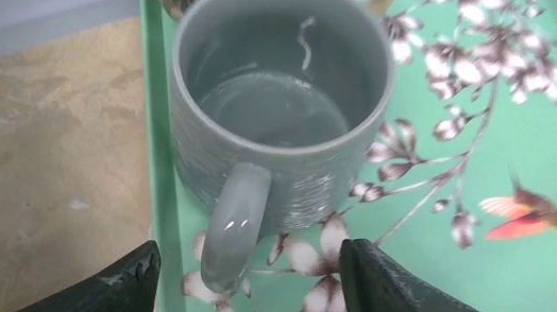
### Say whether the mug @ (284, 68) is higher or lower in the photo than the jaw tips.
Higher

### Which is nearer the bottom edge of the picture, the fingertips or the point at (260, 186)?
The fingertips

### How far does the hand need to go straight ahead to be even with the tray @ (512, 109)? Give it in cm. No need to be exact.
15 centimeters

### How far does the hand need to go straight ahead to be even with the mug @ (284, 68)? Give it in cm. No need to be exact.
11 centimeters

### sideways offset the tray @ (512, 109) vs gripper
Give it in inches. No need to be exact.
Right 6 inches

